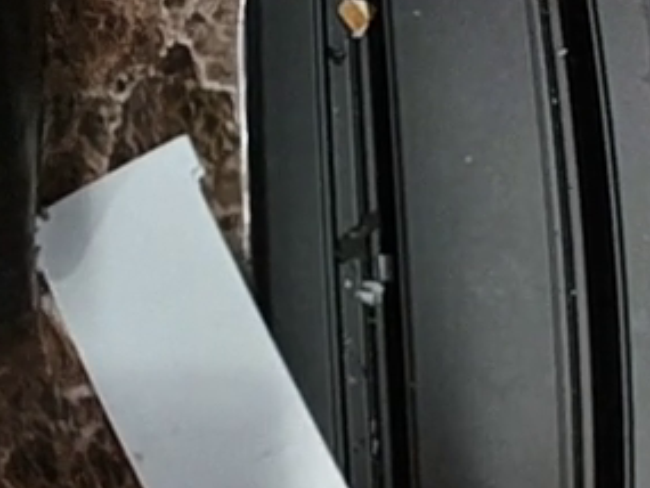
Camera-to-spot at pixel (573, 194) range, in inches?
4.0 inches.
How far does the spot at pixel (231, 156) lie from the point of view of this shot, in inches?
4.1 inches.
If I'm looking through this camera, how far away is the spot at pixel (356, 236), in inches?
4.0 inches.
